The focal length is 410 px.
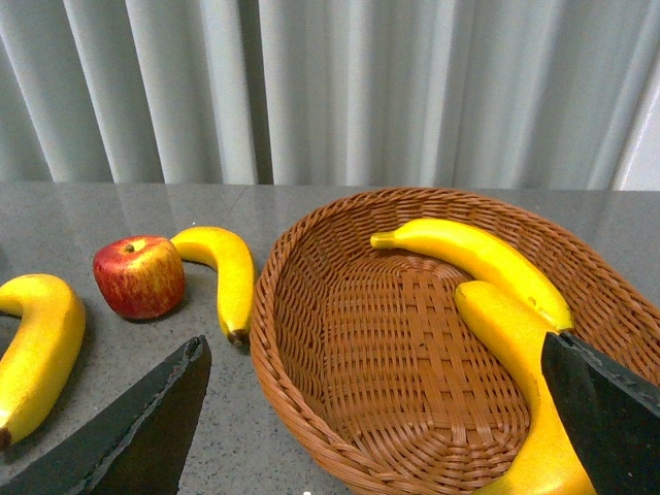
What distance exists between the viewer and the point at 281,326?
0.272m

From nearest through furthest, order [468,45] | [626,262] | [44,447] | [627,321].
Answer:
[44,447] → [627,321] → [626,262] → [468,45]

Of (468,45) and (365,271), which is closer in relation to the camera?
(365,271)

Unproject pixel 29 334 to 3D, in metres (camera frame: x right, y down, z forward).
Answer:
(-0.212, 0.058, 0.286)

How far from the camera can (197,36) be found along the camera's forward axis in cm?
58.2

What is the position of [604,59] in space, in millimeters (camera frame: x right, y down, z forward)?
(371, -262, 551)

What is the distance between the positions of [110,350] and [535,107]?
59.8 cm

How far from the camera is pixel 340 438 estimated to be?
181 mm

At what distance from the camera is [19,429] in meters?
0.241

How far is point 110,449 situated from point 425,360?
25.9cm

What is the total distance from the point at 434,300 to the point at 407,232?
7.8 cm

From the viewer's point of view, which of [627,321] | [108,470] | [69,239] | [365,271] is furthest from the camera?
[69,239]

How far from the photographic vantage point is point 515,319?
0.274m

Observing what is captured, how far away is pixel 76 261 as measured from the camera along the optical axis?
44.1cm

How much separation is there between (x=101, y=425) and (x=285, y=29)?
57.5 cm

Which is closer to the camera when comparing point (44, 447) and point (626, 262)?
point (44, 447)

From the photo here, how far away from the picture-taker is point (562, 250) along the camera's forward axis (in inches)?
13.52

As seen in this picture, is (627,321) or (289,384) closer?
(289,384)

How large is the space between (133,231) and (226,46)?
27.7 cm

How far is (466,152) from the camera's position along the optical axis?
0.643 m

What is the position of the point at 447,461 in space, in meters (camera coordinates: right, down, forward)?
(0.066, 0.119, 0.232)

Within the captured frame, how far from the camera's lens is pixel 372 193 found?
421 millimetres

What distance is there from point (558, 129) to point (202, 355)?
66.3 cm
